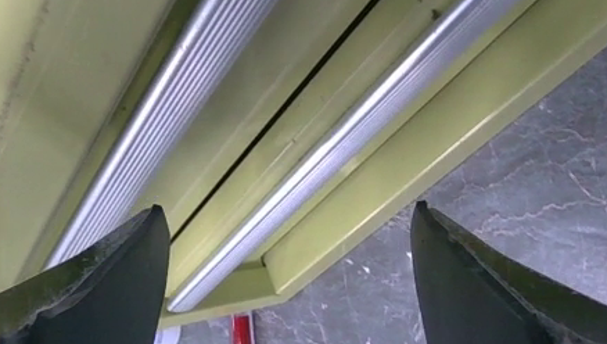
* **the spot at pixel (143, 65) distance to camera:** 105 millimetres.
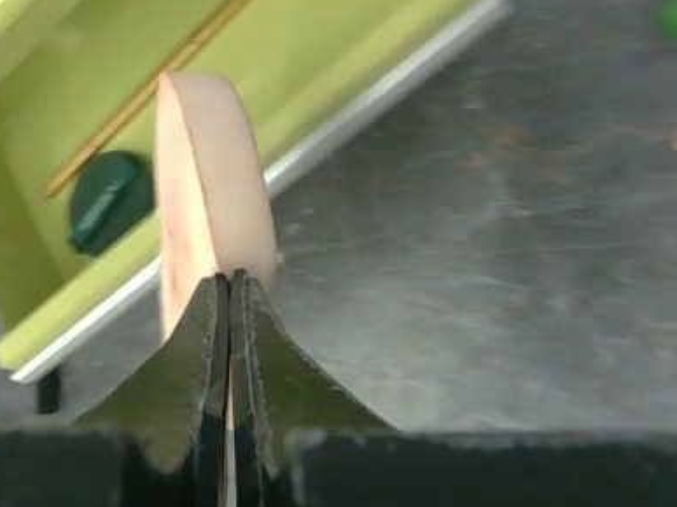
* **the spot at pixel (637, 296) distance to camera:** 339 millimetres.
